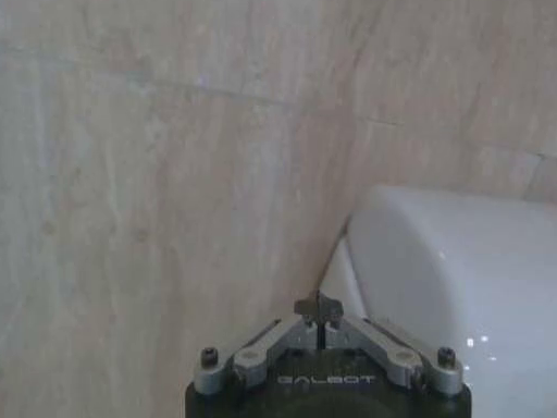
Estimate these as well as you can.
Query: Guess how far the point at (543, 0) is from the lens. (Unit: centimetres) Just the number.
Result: 26.6
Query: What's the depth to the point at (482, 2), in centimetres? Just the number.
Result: 26.1
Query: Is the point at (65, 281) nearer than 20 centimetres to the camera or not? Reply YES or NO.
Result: NO
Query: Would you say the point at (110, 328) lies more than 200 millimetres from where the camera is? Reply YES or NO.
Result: YES
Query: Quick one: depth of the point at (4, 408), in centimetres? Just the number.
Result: 37.3
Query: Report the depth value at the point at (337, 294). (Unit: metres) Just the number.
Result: 0.276
